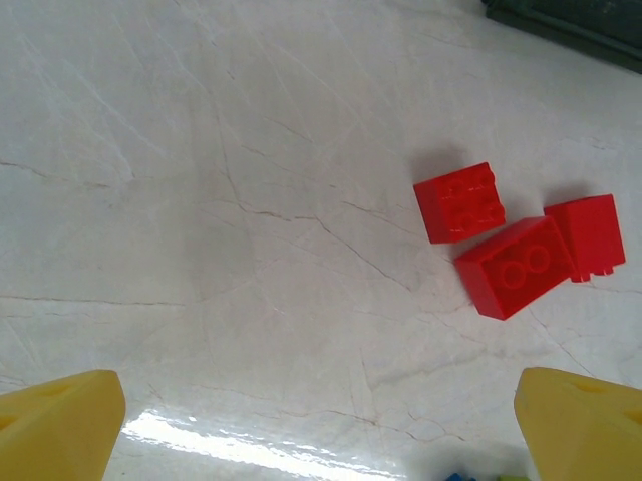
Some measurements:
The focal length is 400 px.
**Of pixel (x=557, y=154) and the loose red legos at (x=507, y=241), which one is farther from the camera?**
Pixel (x=557, y=154), it's more distant.

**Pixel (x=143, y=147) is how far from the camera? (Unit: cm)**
16.9 cm.

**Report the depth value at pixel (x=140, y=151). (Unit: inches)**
That's 6.7 in.

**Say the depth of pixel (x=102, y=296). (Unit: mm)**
The camera is 165 mm from pixel (x=102, y=296).

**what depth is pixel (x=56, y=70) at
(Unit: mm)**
About 162 mm from the camera.

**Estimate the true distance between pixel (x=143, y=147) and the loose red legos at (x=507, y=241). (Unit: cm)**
Best guess: 17.0 cm.

